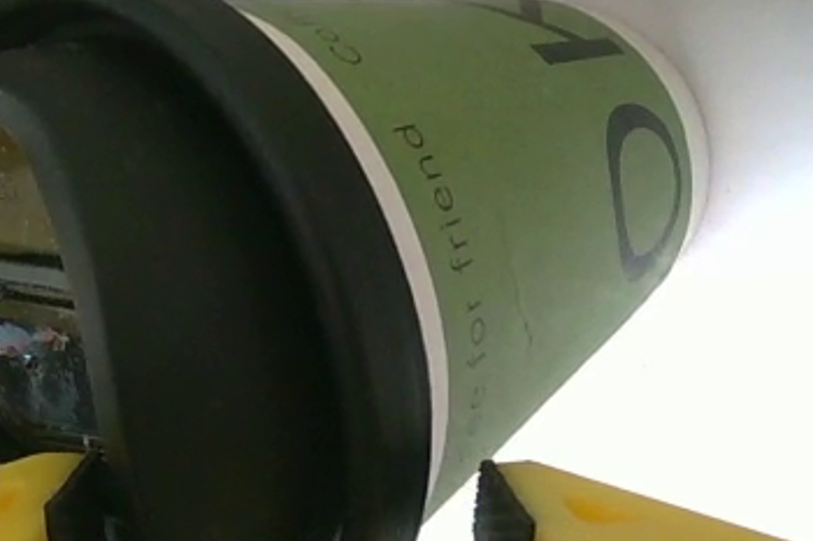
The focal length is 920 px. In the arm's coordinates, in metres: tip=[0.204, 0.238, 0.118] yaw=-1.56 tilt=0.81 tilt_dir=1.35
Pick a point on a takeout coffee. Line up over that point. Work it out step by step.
Takeout coffee: at (516, 198)
Going straight down, the gripper lands at: (291, 500)
Error right in the picture ≈ 0.003 m
Error up in the picture ≈ 0.026 m
Picture right, in the arm's axes = (cos(yaw), sin(yaw)) = (cos(-1.56), sin(-1.56)) = (0.011, -1.000)
Picture up, in the arm's axes = (-sin(yaw), cos(yaw)) = (1.000, 0.011)
Move = error right × picture right + error up × picture up = 0.003 × (0.011, -1.000) + 0.026 × (1.000, 0.011) = (0.026, -0.003) m
Target = tip + move = (0.204, 0.238) + (0.026, -0.003) = (0.230, 0.235) m
Length of the move = √(0.026² + (-0.003)²) = 0.026 m
Already lined up (within 0.02 m)? 0.026 ≥ 0.02, so no
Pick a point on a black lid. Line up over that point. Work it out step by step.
Black lid: at (214, 314)
Going straight down, the gripper lands at: (291, 500)
Error right in the picture ≈ -0.001 m
Error up in the picture ≈ 0.024 m
Picture right, in the arm's axes = (cos(yaw), sin(yaw)) = (cos(-1.56), sin(-1.56)) = (0.011, -1.000)
Picture up, in the arm's axes = (-sin(yaw), cos(yaw)) = (1.000, 0.011)
Move = error right × picture right + error up × picture up = -0.001 × (0.011, -1.000) + 0.024 × (1.000, 0.011) = (0.024, 0.001) m
Target = tip + move = (0.204, 0.238) + (0.024, 0.001) = (0.228, 0.239) m
Length of the move = √(0.024² + 0.001²) = 0.024 m
Already lined up (within 0.02 m)? 0.024 ≥ 0.02, so no
